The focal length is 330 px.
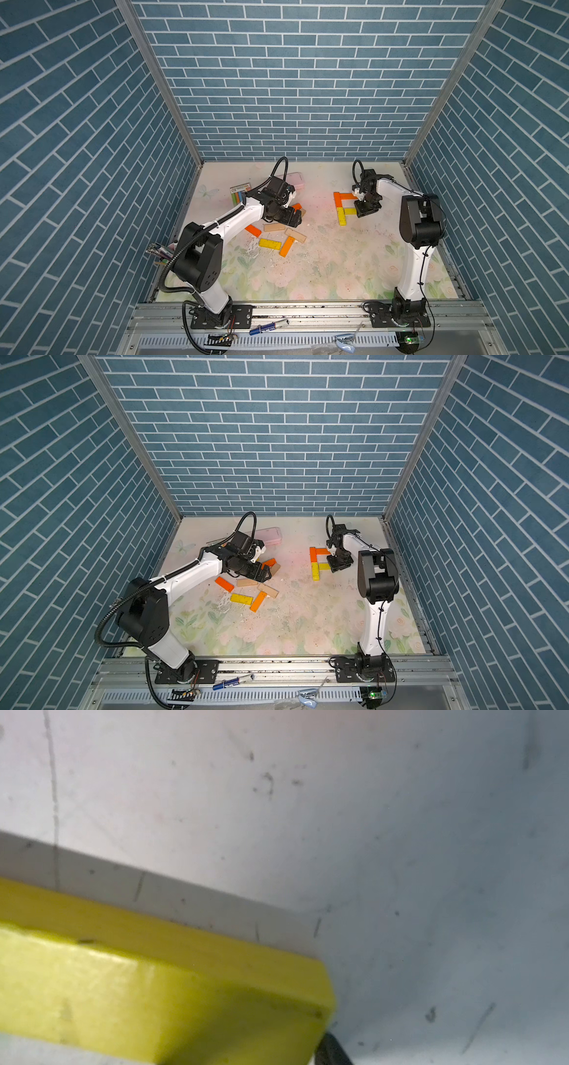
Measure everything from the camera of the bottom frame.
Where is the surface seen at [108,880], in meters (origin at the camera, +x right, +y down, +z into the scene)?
(-0.040, -0.001, 0.071)

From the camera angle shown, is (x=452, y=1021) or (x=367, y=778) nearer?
(x=367, y=778)

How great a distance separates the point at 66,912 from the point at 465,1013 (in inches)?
4.16

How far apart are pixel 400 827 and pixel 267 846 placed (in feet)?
0.096

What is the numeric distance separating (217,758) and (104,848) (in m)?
0.031

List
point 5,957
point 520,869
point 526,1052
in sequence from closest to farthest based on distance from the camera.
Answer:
point 5,957 → point 520,869 → point 526,1052

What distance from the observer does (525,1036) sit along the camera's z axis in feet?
0.352

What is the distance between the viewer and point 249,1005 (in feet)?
0.234

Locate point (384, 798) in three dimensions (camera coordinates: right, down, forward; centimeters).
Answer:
(2.1, -1.8, 7.2)

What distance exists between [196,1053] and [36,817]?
0.059 metres

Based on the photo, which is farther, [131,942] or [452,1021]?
[452,1021]

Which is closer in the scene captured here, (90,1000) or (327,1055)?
(90,1000)

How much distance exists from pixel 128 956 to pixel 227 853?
2.9 centimetres

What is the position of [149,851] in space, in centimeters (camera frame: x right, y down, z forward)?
(-3.0, -0.7, 7.0)

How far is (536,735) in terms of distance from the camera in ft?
0.231

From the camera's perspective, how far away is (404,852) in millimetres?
78

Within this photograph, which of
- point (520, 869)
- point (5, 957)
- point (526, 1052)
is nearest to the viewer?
point (5, 957)

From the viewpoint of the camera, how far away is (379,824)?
0.245 ft

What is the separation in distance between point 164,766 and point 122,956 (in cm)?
3.7

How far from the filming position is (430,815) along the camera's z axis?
7.5cm

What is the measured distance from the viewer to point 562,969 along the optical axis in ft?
0.321

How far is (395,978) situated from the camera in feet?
0.306

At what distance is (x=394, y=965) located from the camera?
9.1cm
